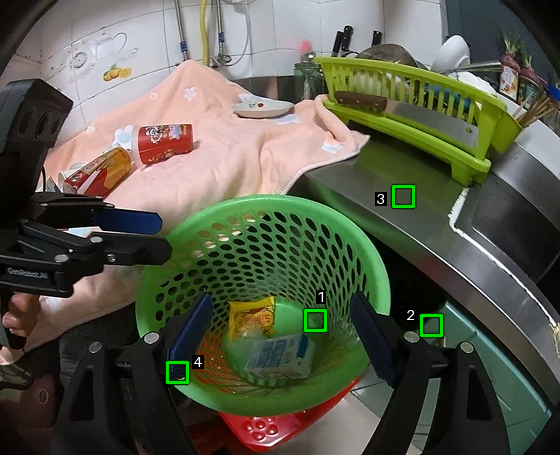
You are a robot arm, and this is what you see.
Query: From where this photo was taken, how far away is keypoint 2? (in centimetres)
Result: 21.0 centimeters
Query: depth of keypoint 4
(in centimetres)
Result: 6.1 centimeters
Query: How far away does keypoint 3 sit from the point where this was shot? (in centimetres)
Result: 24.9 centimeters
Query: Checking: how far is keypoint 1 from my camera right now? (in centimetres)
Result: 39.3 centimeters
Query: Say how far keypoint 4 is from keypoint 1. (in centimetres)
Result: 36.6 centimeters
